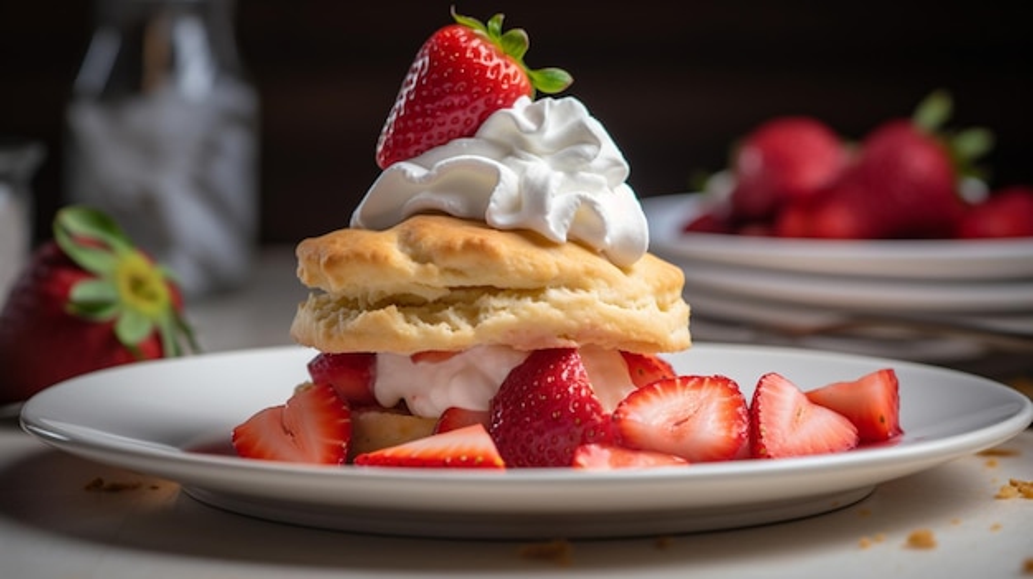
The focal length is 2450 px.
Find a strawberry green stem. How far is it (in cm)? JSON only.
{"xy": [121, 282], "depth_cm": 60.4}
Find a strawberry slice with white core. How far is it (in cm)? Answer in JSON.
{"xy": [441, 451], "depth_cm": 43.2}
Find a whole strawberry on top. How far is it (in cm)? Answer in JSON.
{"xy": [461, 86], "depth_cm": 49.0}
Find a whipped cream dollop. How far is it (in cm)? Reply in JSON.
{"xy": [523, 180], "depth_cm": 48.1}
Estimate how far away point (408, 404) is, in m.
0.48
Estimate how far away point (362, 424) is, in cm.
48.1
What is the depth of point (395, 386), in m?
0.48
